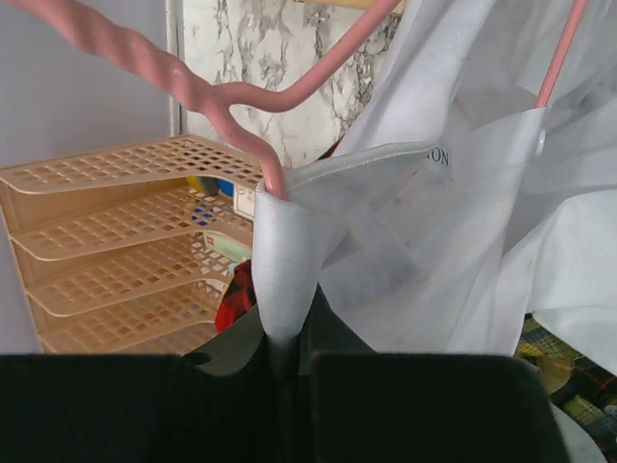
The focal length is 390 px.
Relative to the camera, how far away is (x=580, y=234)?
191mm

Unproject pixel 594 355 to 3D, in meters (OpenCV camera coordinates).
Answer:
(0.182, 0.079, 0.240)

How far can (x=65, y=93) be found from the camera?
50.4 centimetres

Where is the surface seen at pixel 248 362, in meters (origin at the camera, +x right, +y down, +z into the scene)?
(-0.011, 0.024, 0.070)

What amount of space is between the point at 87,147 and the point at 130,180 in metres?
0.16

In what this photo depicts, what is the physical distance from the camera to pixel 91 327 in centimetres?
55.6

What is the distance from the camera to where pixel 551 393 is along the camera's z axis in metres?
0.29

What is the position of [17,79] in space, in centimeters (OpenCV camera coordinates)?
(-34.1, -17.8, 45.7)

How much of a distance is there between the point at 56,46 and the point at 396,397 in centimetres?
59.7

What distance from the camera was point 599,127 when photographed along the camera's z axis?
28.9 centimetres

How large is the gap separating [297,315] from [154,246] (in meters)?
0.57

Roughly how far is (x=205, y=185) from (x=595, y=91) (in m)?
0.49

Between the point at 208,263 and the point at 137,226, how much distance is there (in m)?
0.12

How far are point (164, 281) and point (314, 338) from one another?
1.660ft

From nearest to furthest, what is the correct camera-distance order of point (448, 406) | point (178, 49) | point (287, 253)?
point (448, 406), point (287, 253), point (178, 49)

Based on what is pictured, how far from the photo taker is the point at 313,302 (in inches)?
4.36

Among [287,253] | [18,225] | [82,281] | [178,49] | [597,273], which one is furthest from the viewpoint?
[178,49]

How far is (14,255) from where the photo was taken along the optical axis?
1.529 ft

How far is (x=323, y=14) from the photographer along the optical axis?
0.43 metres

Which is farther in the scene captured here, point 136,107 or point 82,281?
point 136,107

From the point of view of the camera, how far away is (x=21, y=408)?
0.03 metres

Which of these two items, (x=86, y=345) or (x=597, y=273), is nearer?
(x=597, y=273)

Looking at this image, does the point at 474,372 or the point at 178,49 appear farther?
the point at 178,49
